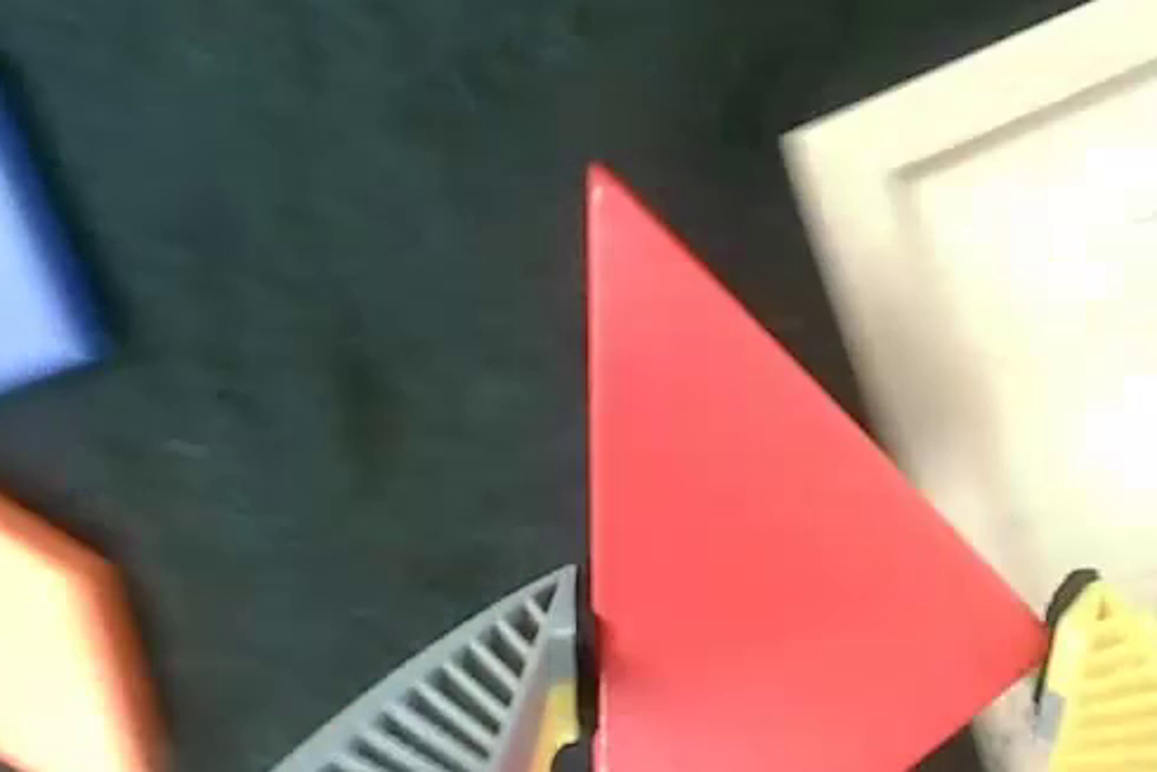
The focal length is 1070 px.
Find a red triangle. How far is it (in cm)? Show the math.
Position in the image: (803, 629)
Edge pixels: (593, 585), (1002, 580)
Size in the image = √((1002 - 593)² + (585 - 580)²) = 409 px
Actual size ≈ 4.4 cm
Depth = focal length · actual size / size in the image = 1070 · 4.4 / 409 = 11.5 cm
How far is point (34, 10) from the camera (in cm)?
15.5
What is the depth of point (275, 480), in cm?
17.0
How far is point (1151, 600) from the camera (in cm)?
16.8
